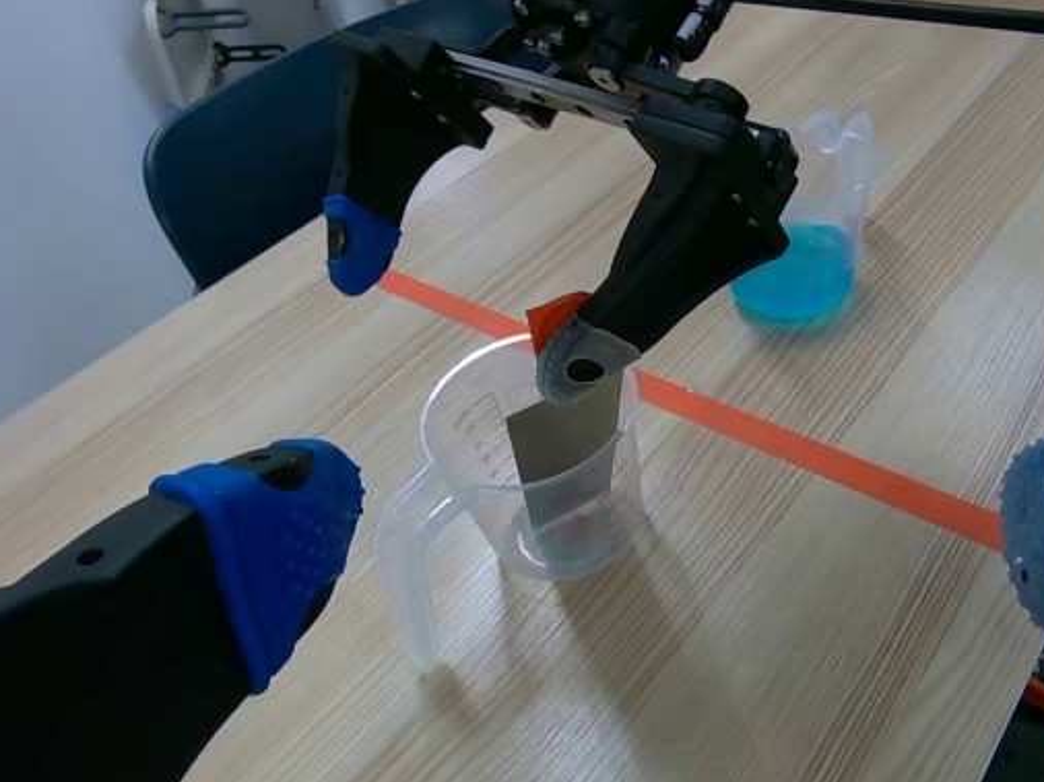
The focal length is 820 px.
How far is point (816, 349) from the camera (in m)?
0.466
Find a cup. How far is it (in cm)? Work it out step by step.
Position in the image: (562, 527)
Endpoints: (444, 380), (558, 578)
Apparent size = sqrt((558 - 444)^2 + (578 - 380)^2) = 228 px
Real size: about 10.5 cm
Distance = focal length * real size / apparent size = 820 * 10.5 / 228 = 37.8 cm
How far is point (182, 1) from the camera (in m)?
2.040
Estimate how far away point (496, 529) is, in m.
0.353
